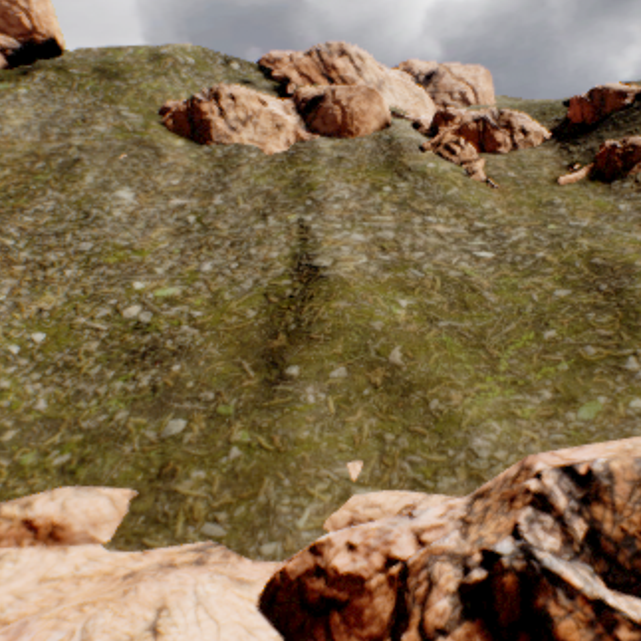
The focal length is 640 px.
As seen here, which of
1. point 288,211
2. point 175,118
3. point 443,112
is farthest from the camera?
point 175,118

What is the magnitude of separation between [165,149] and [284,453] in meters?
45.9

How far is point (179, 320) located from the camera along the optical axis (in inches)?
1731

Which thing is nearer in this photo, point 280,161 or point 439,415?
point 439,415

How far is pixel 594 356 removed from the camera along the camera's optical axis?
107 ft

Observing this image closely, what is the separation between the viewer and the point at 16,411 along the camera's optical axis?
39.2 metres

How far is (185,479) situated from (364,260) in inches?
782

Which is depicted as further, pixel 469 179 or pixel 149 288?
pixel 469 179

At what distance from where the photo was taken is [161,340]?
140 feet

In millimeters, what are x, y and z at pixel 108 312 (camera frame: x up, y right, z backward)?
(808, -13866, -46173)

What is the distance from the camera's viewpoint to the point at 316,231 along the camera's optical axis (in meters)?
50.3

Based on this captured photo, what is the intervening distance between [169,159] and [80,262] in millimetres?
19018

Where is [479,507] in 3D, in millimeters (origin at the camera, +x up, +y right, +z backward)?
(-5974, 5225, -20611)

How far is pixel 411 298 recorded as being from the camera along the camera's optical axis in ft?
134

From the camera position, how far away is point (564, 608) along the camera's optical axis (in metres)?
16.1

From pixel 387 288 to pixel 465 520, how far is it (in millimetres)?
23185

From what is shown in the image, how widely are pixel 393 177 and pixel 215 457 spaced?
33.7 meters

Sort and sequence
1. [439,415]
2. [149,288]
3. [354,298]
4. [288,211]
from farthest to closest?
[288,211] > [149,288] > [354,298] > [439,415]

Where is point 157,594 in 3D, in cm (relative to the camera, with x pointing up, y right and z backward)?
(-803, -460, -2098)

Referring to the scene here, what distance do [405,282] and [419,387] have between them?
11066 mm

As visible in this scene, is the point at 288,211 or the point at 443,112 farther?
the point at 443,112

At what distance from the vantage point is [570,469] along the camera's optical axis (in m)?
19.2

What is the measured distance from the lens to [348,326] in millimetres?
38510
